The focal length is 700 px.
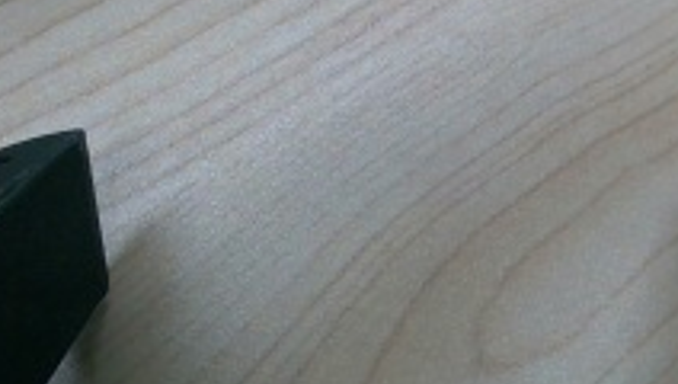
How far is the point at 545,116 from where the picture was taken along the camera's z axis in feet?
0.266

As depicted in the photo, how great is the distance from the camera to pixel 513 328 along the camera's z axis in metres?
0.073

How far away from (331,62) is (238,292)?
0.030 m

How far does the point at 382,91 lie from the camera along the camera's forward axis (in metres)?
0.083

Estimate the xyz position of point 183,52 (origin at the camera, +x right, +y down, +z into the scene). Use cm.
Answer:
(-1.9, -1.7, 8.7)

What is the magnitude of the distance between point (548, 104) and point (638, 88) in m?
0.011

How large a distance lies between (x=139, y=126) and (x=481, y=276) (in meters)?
0.043

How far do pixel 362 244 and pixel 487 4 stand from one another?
0.117 feet

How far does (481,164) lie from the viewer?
0.260 feet

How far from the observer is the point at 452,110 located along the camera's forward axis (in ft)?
0.269

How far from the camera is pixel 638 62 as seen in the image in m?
0.083

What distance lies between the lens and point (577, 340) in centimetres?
7.2

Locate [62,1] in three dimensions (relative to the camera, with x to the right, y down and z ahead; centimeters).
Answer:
(-3.6, -2.5, 9.0)

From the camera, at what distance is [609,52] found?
8.4 centimetres

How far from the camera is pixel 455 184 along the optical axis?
7.9 centimetres

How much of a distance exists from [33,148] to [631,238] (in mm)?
62

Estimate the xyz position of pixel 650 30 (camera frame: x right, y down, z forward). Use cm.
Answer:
(4.0, -2.1, 8.5)

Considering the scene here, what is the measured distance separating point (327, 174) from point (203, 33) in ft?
0.082
